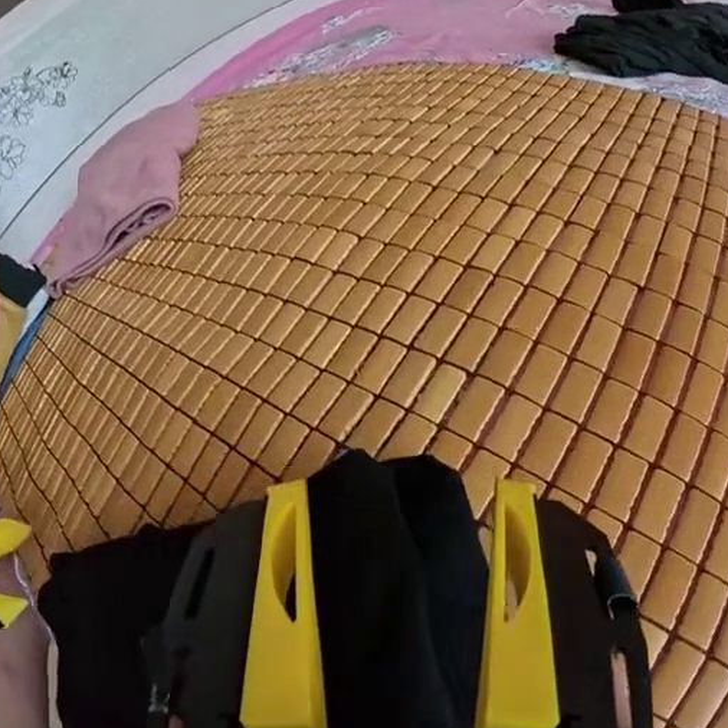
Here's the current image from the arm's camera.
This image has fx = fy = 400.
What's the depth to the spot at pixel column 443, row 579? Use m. 0.173 m
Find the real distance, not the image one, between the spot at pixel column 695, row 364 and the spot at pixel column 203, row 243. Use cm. 46.5 cm
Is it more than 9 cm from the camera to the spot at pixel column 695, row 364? yep
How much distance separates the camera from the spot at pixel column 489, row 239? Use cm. 30.3 cm
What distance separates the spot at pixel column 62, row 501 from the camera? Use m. 0.318 m
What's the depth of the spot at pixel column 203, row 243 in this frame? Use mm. 437 mm
